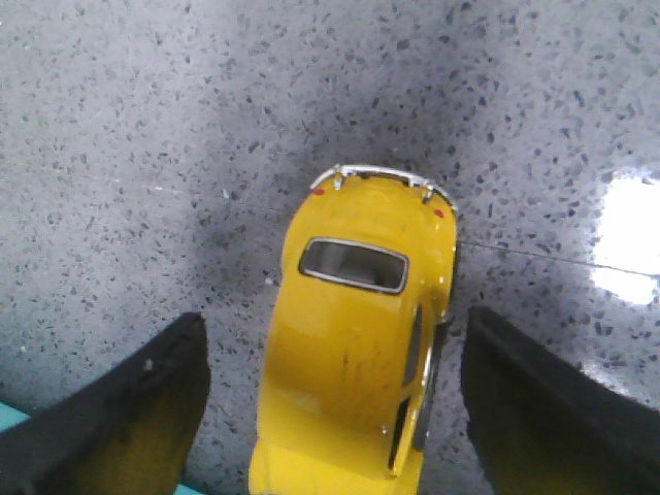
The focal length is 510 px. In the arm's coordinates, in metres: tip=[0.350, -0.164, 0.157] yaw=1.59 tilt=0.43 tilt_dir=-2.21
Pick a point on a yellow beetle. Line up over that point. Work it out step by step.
Yellow beetle: at (369, 252)
Spot straight below the gripper: (330, 370)
Gap right in the picture: about 0.005 m
Gap up in the picture: about 0.027 m
Picture right, in the arm's axes = (cos(yaw), sin(yaw)) = (cos(1.59), sin(1.59)) = (-0.019, 1.000)
Picture up, in the arm's axes = (-sin(yaw), cos(yaw)) = (-1.000, -0.019)
Move = gap right * picture right + gap up * picture up = 0.005 * (-0.019, 1.000) + 0.027 * (-1.000, -0.019) = (-0.027, 0.004) m
Target = tip + move = (0.350, -0.164) + (-0.027, 0.004) = (0.323, -0.160) m
Length of the move = sqrt((-0.027)^2 + 0.004^2) = 0.027 m
Lined up before moving (within 0.02 m)? 0.027 >= 0.02, so no
